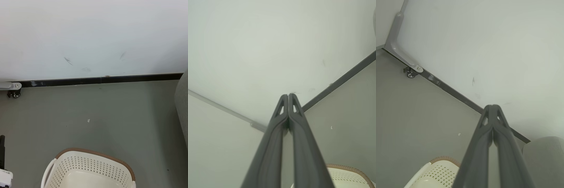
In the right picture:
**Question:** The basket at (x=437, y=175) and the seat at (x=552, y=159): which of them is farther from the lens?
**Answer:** the seat

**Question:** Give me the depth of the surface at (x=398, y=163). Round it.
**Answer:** 48 cm

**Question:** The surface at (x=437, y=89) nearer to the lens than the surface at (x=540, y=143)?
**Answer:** no

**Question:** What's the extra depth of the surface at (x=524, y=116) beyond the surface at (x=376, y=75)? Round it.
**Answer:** 19 cm

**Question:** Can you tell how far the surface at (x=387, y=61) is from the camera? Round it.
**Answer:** 72 cm

